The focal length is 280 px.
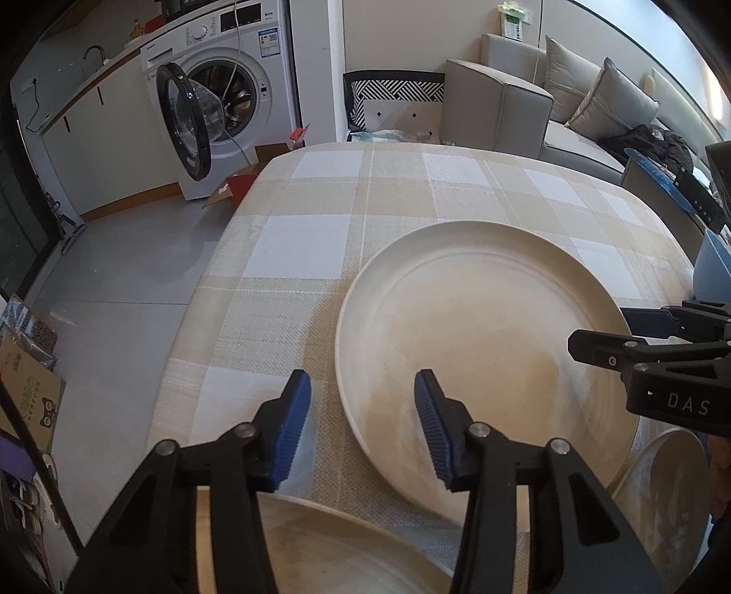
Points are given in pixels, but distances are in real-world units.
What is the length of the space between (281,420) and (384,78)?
1.57 metres

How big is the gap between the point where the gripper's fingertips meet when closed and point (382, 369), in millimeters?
16

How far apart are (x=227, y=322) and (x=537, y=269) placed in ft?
0.74

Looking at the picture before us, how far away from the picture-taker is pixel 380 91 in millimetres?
1158

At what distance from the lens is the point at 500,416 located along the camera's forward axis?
12.9 cm

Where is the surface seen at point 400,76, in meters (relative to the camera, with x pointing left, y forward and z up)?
(-0.194, 1.084, 1.165)

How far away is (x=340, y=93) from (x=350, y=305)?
4.053 feet

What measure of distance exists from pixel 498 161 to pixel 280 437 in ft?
1.31

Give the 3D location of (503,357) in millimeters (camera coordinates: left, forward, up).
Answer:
(-83, 149, -32)

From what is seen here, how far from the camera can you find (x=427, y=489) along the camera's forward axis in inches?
4.10

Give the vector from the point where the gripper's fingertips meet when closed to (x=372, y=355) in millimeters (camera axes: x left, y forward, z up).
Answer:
(-5, 17, 7)

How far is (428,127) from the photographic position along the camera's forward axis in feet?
4.31

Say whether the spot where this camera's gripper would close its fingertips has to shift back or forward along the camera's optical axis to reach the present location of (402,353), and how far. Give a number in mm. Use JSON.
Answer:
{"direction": "forward", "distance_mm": 20}

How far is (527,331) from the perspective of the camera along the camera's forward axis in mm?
157

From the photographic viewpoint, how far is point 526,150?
69.3 cm

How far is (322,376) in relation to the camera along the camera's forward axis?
15.0cm

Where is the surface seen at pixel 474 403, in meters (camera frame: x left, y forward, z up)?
(-0.059, 0.134, -0.054)

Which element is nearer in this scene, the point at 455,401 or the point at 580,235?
the point at 455,401

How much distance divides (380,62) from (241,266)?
58.33 inches

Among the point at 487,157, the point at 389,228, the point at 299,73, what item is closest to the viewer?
the point at 389,228

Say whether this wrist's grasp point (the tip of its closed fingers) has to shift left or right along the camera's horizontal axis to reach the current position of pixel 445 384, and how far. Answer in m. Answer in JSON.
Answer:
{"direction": "right", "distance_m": 0.045}

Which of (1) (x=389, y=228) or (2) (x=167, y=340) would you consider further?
(2) (x=167, y=340)

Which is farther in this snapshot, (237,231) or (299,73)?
(299,73)

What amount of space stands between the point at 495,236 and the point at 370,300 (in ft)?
0.36

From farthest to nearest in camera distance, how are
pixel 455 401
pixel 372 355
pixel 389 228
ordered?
pixel 389 228
pixel 372 355
pixel 455 401

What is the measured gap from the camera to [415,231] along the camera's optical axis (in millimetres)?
178

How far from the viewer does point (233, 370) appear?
0.15 meters
